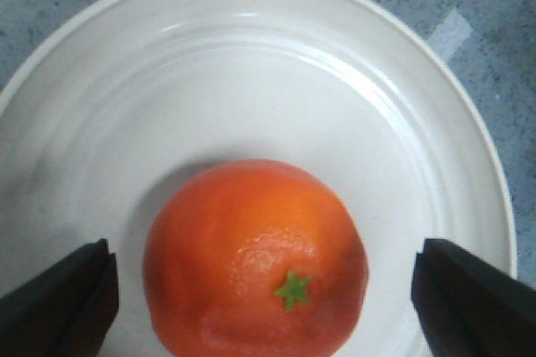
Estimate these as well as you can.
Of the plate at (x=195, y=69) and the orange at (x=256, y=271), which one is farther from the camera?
The plate.
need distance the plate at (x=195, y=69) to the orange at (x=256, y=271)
9.1cm.
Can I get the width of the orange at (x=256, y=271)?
6.6cm.
